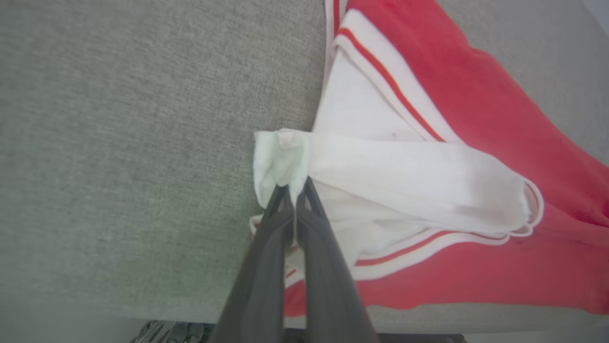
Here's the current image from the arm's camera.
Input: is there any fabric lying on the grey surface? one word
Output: yes
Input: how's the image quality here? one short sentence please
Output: it's a bit soft and hazy, with muted contrast.
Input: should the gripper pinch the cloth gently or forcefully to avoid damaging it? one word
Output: gently
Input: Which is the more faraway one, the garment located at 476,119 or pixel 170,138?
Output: the garment located at 476,119
